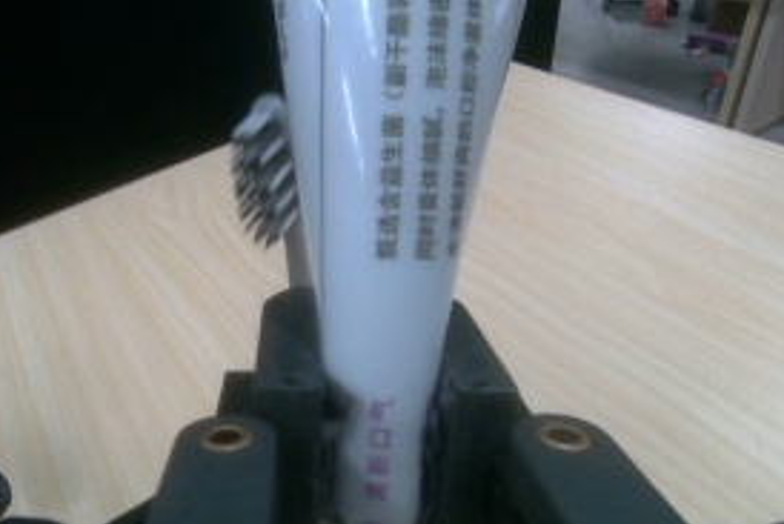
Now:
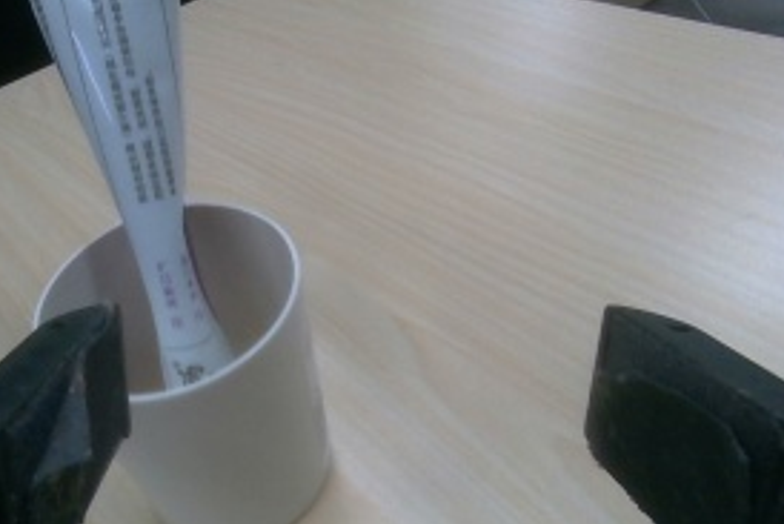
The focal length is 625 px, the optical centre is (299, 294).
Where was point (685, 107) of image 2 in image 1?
out of view
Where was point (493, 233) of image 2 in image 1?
[708, 494]
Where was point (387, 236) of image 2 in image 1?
hidden
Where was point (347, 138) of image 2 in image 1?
[510, 312]
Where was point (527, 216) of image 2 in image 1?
[756, 476]
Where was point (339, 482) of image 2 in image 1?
out of view
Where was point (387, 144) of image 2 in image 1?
[561, 328]
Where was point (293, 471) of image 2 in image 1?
out of view
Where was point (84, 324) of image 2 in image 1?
on the gripper
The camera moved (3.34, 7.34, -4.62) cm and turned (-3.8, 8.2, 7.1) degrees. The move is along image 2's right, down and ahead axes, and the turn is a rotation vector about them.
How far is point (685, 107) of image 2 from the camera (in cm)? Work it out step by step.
Same point in image 1: out of view, so can't triangulate
Estimated depth ≈ 35.9 cm
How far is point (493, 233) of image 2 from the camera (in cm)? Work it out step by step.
Same point in image 1: (708, 494)
Lens distortion: small
Corrected for the turn = (708, 494) rotated by (3.8, -8.2, -7.1) degrees = (602, 394)
Parallax in y = 394 - 233 = 161 px
Pixels from centre = 394 - 294 = 100 px
Depth = (focal length × move down - pixels from centre × move ahead) / parallax = (625 × 7.34 - 100 × (-4.62)) / 161 = (4587.5 - (-462)) / 161 = 5049.5 / 161 = 31.4 cm
